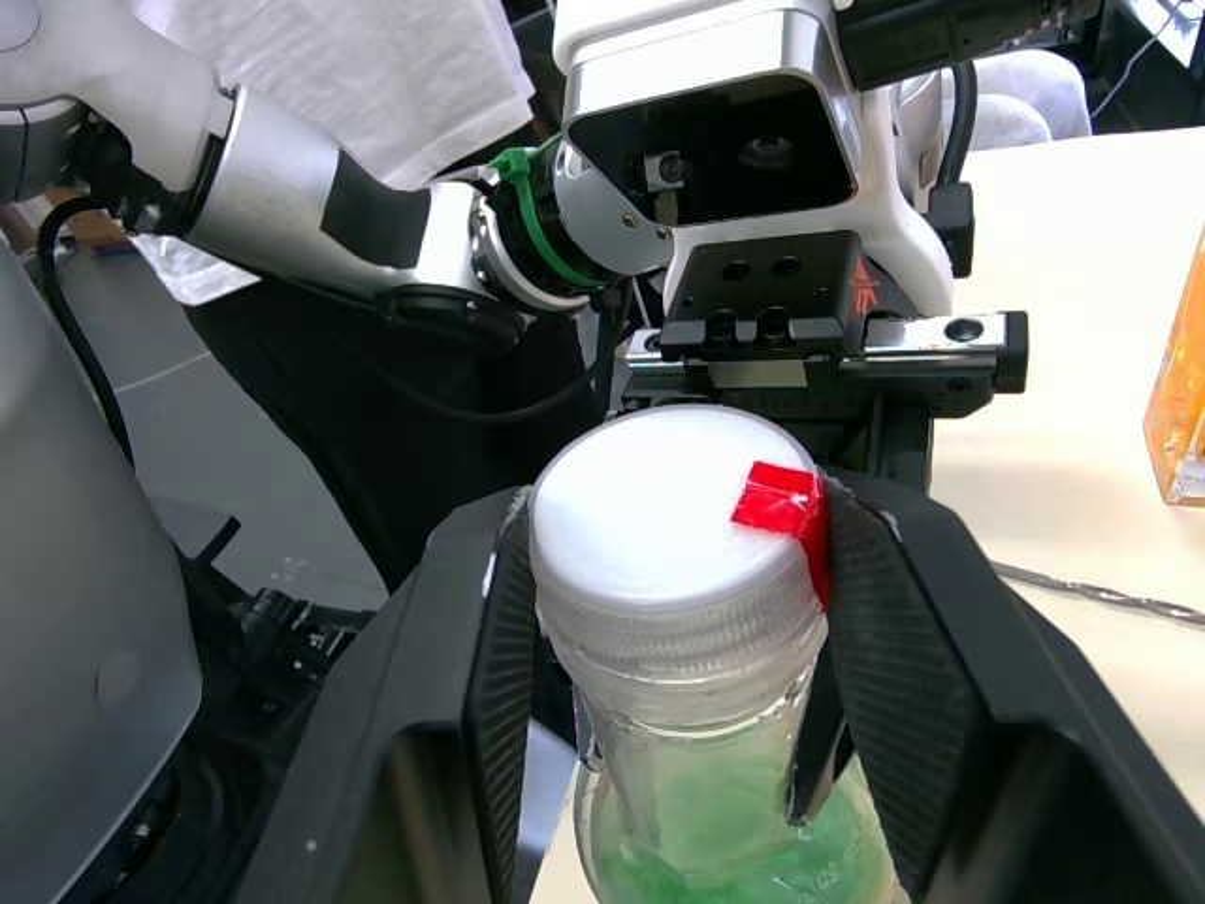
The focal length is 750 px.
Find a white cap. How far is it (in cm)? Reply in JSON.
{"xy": [680, 613], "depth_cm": 8.1}
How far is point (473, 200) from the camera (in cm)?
30.3
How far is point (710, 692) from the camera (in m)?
0.092
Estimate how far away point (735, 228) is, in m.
0.144
